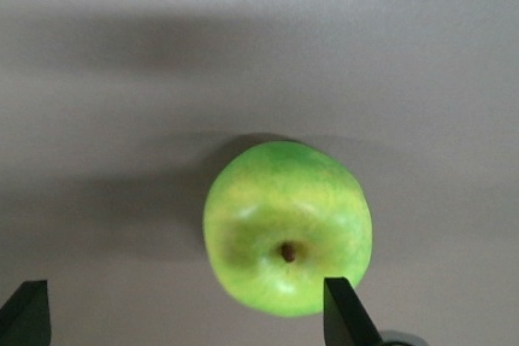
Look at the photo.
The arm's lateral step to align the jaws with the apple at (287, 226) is 42 mm to the right.
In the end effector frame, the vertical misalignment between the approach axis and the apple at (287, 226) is 7 mm up.
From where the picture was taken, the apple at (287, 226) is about 205 mm away.
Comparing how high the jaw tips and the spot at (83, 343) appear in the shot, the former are higher.
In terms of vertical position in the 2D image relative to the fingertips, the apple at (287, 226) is further up.
